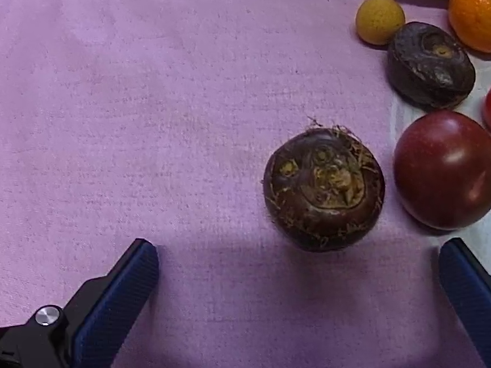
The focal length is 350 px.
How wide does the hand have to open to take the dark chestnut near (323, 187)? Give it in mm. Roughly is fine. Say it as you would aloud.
thirty-nine millimetres

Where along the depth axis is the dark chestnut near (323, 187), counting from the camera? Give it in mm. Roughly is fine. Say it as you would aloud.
one hundred ten millimetres

